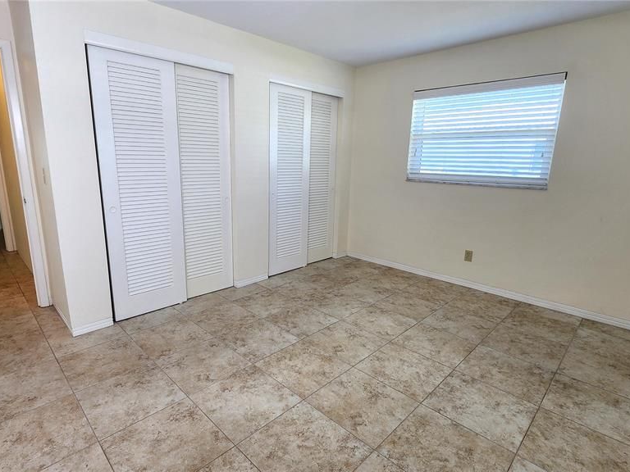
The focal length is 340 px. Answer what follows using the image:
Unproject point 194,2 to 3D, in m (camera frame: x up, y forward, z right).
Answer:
(1.70, 2.37, -0.89)

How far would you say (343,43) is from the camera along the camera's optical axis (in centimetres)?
331

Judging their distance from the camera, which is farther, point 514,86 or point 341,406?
point 514,86

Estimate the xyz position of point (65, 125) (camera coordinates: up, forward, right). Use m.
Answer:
(0.73, 2.09, -1.67)

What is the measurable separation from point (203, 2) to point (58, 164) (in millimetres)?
1545

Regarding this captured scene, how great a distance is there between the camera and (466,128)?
3.53 m

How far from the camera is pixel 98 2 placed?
6.94 feet

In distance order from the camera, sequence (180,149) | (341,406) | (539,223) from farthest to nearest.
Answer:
1. (539,223)
2. (180,149)
3. (341,406)

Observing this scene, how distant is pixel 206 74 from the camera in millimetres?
2826

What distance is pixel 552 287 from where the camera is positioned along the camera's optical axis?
327 cm

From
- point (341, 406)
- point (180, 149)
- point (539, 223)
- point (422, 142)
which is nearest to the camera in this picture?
point (341, 406)

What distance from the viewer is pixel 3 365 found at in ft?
6.46

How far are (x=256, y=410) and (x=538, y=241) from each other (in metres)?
2.91

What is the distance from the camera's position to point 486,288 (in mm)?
3633

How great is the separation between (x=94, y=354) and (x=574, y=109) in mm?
4133

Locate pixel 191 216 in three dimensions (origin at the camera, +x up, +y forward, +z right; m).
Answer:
(0.17, 2.92, -1.12)

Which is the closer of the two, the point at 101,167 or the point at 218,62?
the point at 101,167

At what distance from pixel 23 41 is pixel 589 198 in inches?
175

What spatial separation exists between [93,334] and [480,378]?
2.70 meters

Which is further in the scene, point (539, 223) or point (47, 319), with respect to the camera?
point (539, 223)

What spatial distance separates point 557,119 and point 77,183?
384cm

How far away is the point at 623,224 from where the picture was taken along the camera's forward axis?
9.48 feet

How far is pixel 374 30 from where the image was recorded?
9.71 feet
